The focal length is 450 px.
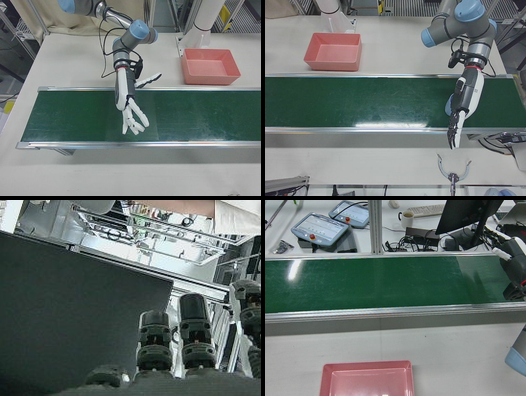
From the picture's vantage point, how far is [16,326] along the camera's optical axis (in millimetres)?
665

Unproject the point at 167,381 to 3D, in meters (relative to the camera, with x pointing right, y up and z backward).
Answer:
(0.008, -0.017, -0.094)

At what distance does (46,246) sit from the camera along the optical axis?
661mm

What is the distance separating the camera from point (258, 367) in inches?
7.40

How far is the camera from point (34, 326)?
0.668m

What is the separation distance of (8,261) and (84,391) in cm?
58.7

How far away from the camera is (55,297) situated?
0.669 m

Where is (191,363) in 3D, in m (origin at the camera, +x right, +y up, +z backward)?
(0.031, -0.033, -0.227)

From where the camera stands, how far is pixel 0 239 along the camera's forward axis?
649mm

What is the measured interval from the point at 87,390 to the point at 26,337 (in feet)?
1.947

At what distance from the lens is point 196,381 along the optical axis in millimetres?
93

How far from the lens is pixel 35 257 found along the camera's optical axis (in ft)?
2.163

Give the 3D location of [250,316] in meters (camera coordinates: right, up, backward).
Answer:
(0.056, -0.009, -0.205)

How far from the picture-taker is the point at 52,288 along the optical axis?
66.7cm

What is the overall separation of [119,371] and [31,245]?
498mm
